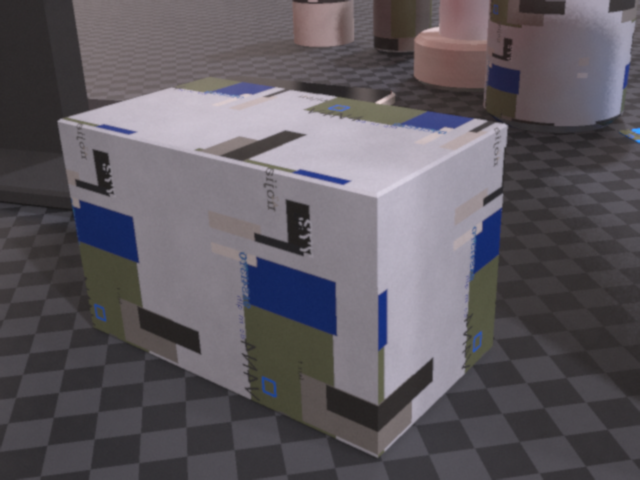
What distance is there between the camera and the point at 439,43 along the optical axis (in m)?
0.588

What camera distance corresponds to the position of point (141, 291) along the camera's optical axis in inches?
10.44

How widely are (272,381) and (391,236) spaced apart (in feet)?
0.220

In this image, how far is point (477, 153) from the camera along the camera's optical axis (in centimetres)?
22.8

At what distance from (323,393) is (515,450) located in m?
0.056

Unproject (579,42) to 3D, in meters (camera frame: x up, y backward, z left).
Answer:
(0.115, -0.463, -0.151)

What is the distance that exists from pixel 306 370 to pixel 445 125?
8.4cm

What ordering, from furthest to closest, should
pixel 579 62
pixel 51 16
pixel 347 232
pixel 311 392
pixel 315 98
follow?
pixel 579 62, pixel 51 16, pixel 315 98, pixel 311 392, pixel 347 232

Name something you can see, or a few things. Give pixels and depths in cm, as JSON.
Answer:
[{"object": "box", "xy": [293, 245], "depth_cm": 21.3}]

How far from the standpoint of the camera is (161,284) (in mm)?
257

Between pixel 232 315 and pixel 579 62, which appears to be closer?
pixel 232 315

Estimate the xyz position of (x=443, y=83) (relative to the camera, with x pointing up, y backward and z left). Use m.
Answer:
(0.117, -0.594, -0.092)

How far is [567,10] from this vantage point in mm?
457

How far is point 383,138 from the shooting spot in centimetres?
23.0

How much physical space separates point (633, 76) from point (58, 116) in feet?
1.414

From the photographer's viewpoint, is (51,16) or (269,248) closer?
(269,248)

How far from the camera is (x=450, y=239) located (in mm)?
227

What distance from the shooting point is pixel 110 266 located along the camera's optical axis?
0.271m
